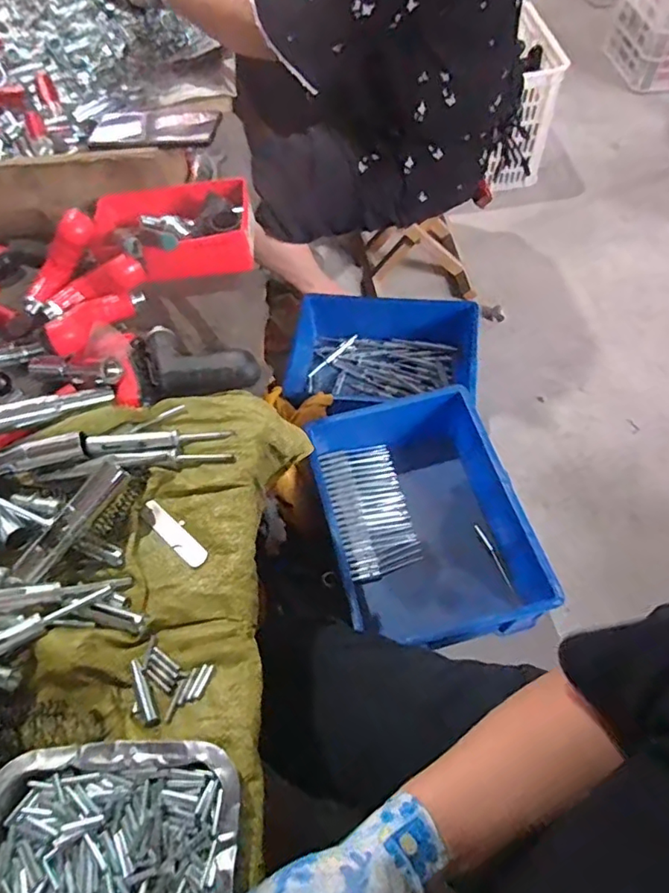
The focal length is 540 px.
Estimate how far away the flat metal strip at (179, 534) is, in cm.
50.4
